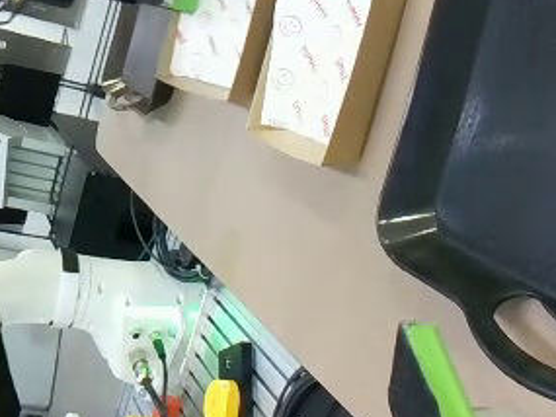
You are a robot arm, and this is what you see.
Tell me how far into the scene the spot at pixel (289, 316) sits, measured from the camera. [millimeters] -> 529 mm
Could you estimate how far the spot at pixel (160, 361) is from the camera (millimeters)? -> 979 mm
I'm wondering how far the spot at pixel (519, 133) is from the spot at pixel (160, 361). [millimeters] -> 736 mm
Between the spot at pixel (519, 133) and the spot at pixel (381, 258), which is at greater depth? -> the spot at pixel (381, 258)
